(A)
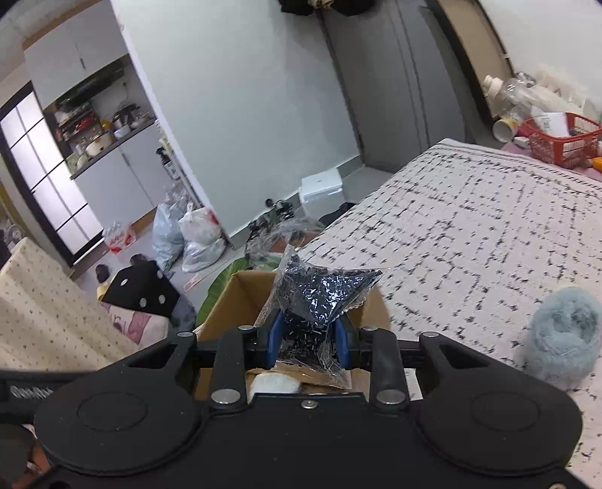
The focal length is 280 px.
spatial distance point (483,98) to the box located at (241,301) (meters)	0.70
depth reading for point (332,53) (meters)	1.22
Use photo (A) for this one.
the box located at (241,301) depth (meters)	0.29
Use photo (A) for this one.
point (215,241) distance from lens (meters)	1.28
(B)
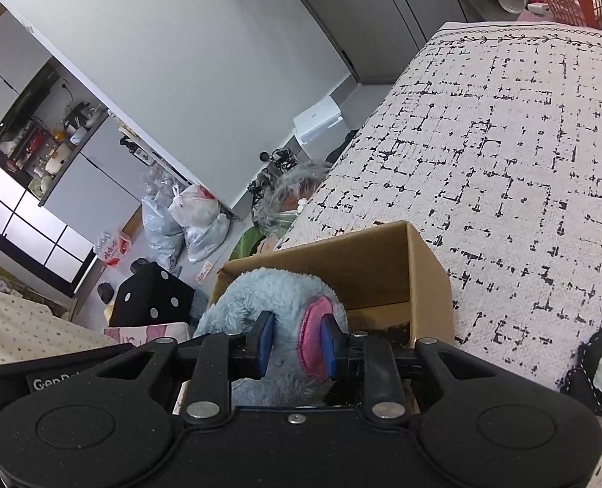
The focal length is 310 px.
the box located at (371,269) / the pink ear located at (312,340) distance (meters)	0.09
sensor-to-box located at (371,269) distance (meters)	0.20
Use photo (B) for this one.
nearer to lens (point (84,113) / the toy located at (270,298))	toy located at (270,298)
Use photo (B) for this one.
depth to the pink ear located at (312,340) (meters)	0.13
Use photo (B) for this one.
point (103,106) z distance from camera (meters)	1.78
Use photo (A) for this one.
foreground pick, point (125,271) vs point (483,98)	point (483,98)
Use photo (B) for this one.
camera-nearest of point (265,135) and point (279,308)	point (279,308)
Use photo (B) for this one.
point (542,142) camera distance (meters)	0.22
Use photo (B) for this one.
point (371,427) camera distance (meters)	0.05
